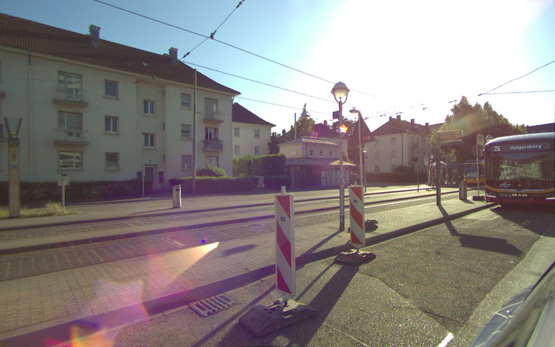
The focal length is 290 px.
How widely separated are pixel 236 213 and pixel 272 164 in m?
20.4

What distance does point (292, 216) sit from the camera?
10544 mm

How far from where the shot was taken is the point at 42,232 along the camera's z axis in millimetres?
8394

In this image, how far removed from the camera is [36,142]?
67.1 ft

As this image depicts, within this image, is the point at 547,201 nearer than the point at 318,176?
Yes

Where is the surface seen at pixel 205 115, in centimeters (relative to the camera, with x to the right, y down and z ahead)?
(-690, -536, 2917)

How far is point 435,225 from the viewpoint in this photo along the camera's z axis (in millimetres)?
8492

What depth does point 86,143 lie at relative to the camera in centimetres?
2179

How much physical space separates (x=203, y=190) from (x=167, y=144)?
19.8ft

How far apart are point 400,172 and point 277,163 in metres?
31.0

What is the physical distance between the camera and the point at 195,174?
84.2 feet

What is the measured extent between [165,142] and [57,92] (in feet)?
28.3

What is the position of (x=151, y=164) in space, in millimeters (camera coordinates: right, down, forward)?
(-11277, -515, 26388)

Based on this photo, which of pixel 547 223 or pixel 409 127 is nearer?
pixel 547 223

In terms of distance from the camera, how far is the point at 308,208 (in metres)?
12.3

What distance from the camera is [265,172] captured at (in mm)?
32534

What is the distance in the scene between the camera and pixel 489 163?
518 inches

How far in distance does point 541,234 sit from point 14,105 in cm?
2806

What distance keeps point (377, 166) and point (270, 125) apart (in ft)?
94.5

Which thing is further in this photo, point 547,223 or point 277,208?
point 277,208

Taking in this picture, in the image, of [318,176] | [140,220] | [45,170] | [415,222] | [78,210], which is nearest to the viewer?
[415,222]

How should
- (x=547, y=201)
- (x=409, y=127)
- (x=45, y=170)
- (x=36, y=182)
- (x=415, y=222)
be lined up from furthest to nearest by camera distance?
(x=409, y=127) → (x=45, y=170) → (x=36, y=182) → (x=547, y=201) → (x=415, y=222)

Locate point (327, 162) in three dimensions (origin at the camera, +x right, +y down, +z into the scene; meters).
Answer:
(6.59, -0.84, 34.95)
